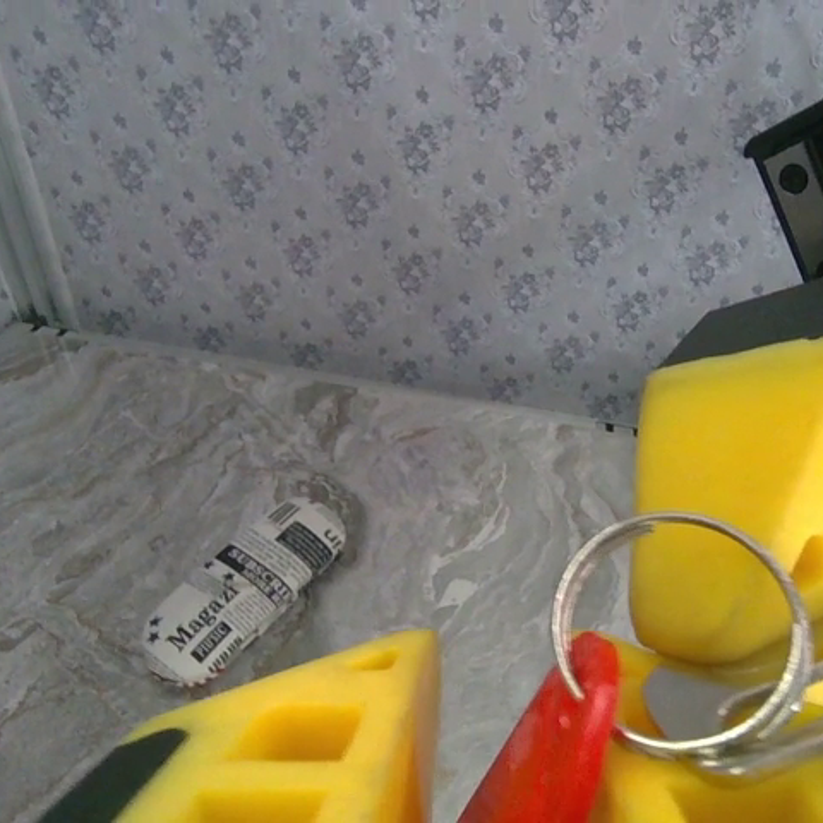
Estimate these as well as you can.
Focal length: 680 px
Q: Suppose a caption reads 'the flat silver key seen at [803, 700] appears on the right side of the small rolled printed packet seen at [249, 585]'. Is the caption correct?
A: yes
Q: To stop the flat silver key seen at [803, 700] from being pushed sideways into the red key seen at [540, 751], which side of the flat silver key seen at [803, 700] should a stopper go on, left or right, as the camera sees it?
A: left
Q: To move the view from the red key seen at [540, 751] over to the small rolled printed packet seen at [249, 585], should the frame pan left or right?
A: left
